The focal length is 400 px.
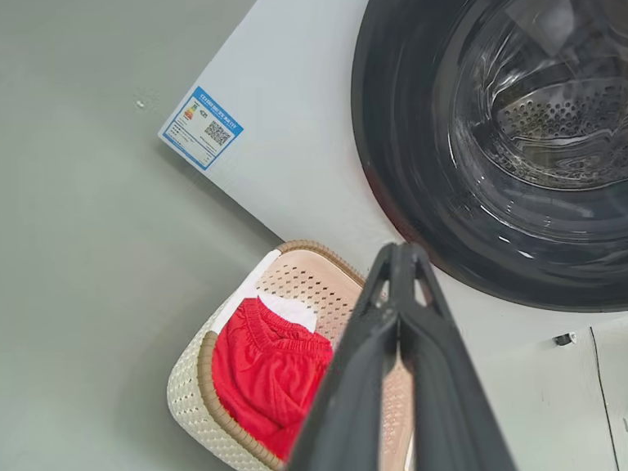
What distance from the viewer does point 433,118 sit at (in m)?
0.423

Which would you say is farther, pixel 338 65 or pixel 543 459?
pixel 543 459

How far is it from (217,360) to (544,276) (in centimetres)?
40.7

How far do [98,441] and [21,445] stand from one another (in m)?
0.062

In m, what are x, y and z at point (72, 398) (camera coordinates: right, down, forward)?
(-0.237, 0.163, 0.439)

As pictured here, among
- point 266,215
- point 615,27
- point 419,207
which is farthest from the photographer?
point 266,215

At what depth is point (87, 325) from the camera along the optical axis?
480mm

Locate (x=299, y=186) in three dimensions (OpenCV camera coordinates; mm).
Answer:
(-18, -67, 573)

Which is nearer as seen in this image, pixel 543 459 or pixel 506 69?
pixel 506 69

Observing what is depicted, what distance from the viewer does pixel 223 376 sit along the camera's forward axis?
0.473m

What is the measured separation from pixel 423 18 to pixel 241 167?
0.331m

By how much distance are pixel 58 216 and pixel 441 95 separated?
0.448m

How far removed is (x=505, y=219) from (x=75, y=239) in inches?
19.94

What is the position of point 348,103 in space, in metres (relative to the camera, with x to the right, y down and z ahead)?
(0.040, -0.151, 0.462)

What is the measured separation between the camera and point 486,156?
1.486ft

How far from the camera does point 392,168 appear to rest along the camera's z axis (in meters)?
0.455

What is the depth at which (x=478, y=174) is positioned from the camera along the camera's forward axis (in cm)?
45.4

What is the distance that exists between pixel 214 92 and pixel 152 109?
0.536 feet

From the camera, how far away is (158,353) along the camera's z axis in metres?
0.511

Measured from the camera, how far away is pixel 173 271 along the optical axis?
0.569 m

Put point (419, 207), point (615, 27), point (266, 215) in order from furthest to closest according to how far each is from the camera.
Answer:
point (266, 215), point (419, 207), point (615, 27)

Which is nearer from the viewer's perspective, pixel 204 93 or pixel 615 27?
pixel 615 27

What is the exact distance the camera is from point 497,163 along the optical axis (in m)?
0.458
